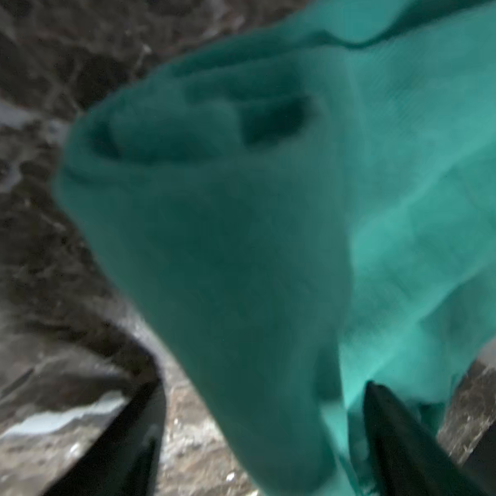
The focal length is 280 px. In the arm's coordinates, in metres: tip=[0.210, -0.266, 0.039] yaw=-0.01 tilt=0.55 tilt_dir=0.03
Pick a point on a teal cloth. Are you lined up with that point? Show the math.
Teal cloth: pixel (487, 177)
Going straight down, the gripper lands at: (240, 347)
Offset right in the picture ≈ 0.100 m
Offset up in the picture ≈ 0.058 m
Picture right, in the arm's axes = (cos(yaw), sin(yaw)) = (cos(-0.01), sin(-0.01)) = (1.000, -0.010)
Picture up, in the arm's axes = (-sin(yaw), cos(yaw)) = (0.010, 1.000)
Move = offset right × picture right + offset up × picture up = 0.100 × (1.000, -0.010) + 0.058 × (0.010, 1.000) = (0.101, 0.057) m
Goal = tip + move = (0.210, -0.266) + (0.101, 0.057) = (0.311, -0.209) m
Length of the move = √(0.101² + 0.057²) = 0.116 m
Lined up (within 0.02 m)? 0.116 ≥ 0.02, so no
